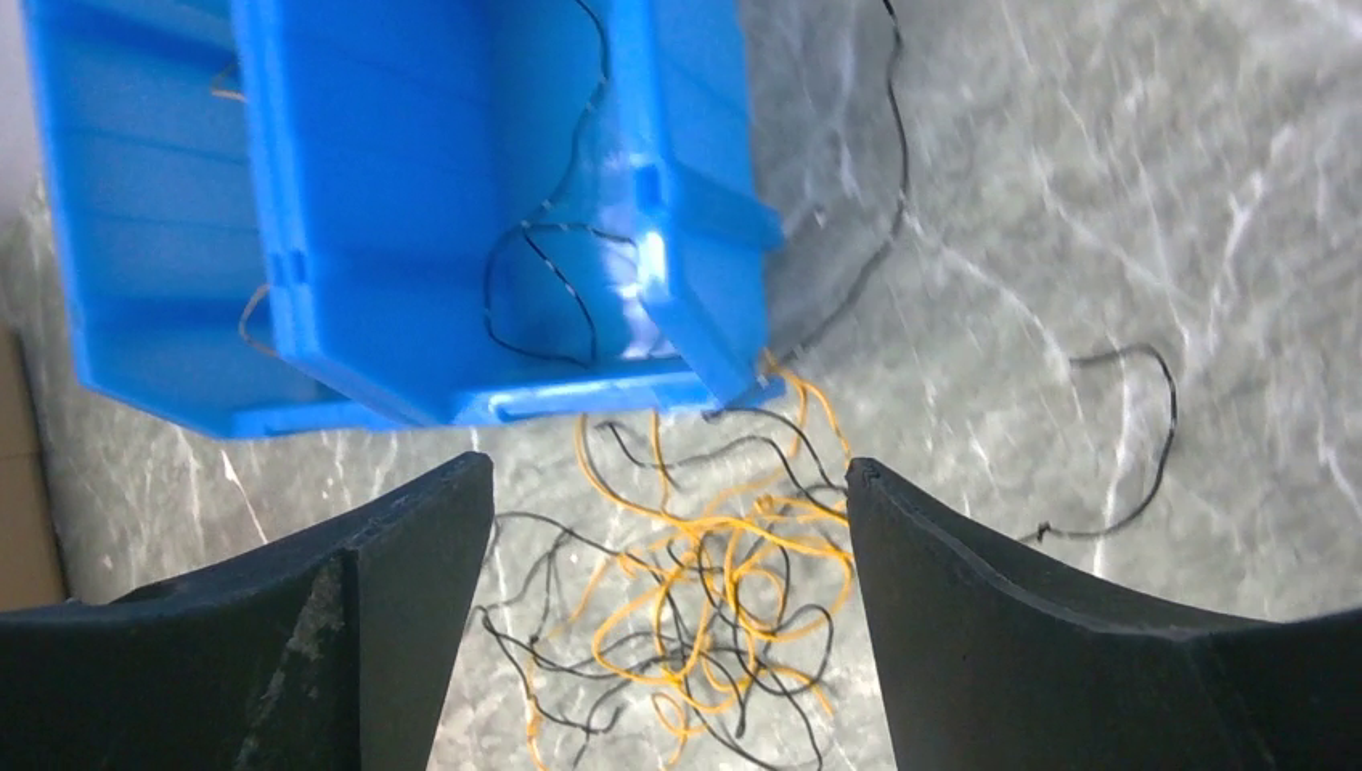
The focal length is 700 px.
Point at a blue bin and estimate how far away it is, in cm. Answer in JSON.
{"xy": [418, 97], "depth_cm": 29.5}
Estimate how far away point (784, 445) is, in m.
0.295
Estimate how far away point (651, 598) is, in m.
0.329
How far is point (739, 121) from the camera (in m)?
0.271
